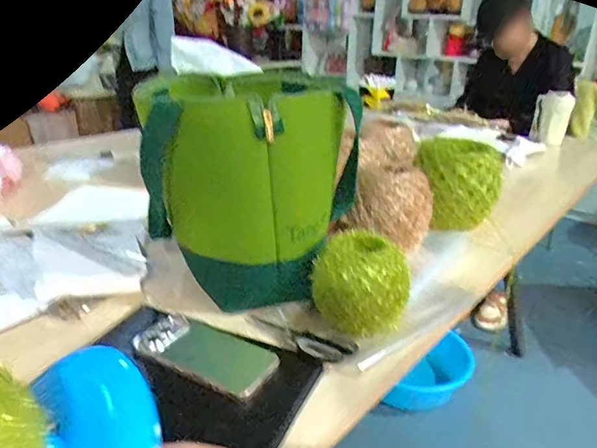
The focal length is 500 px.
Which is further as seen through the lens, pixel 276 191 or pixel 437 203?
pixel 437 203

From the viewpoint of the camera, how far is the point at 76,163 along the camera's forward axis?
4.109 ft

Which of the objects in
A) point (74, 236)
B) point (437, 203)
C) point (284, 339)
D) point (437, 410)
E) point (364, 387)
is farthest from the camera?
point (437, 410)

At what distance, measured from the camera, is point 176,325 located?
0.593 m

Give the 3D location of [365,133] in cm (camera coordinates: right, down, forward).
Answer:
(14.6, -19.7, 108.3)

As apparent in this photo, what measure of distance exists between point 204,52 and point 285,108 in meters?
0.747

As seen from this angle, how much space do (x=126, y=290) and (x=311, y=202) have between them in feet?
0.944

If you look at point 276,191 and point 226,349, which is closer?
point 226,349

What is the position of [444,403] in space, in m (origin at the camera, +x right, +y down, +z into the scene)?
(0.446, 0.550, 1.522)

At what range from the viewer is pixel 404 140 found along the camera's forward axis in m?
1.122

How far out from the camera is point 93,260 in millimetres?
725

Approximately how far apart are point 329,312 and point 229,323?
0.442 feet

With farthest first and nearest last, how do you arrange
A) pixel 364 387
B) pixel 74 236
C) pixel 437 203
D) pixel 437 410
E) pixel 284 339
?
1. pixel 437 410
2. pixel 437 203
3. pixel 74 236
4. pixel 284 339
5. pixel 364 387

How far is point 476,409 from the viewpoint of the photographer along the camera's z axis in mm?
1541

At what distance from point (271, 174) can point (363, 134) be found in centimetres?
51.3

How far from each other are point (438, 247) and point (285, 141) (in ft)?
1.233

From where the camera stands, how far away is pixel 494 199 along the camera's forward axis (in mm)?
903

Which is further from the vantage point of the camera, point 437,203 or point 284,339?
point 437,203

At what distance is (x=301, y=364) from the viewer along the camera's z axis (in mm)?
565

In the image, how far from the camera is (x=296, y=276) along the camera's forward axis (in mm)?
642

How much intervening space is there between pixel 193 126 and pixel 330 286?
26.5 centimetres

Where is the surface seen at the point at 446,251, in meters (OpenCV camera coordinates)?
(0.257, 0.048, 0.861)

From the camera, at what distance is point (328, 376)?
1.800 feet
